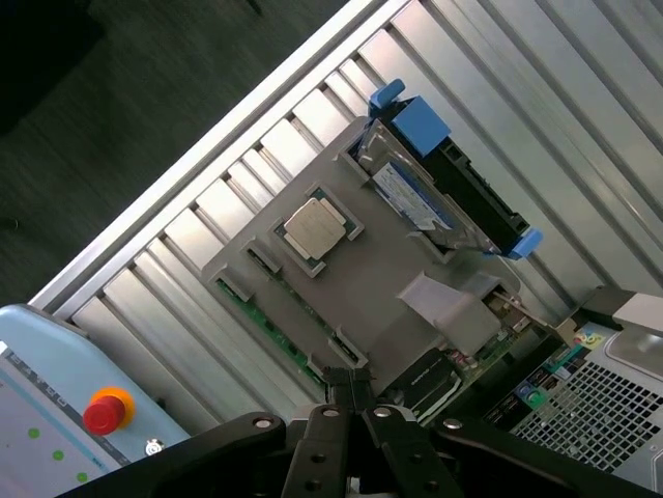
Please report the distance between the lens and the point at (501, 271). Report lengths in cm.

about 37.6 cm

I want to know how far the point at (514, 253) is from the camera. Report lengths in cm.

about 21.7 cm

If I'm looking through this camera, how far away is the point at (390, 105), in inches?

about 8.7 in

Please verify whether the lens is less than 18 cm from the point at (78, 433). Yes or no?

no

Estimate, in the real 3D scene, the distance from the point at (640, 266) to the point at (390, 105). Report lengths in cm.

about 32.6 cm

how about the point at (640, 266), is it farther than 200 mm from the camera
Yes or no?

yes

